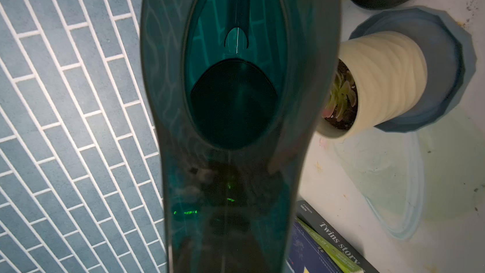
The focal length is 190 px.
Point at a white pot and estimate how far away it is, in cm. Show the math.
Pixel: (382, 58)
Opposite edges: (364, 129), (392, 31)
Size in pixels = sqrt((392 - 364)^2 + (129 - 31)^2) = 102 px
Real size: about 10.7 cm
Depth = focal length * real size / size in pixels = 190 * 10.7 / 102 = 19.9 cm
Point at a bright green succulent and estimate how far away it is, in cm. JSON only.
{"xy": [342, 93], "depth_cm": 22.9}
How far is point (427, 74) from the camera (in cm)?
20.5
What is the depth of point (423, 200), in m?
0.26
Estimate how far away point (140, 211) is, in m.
0.53
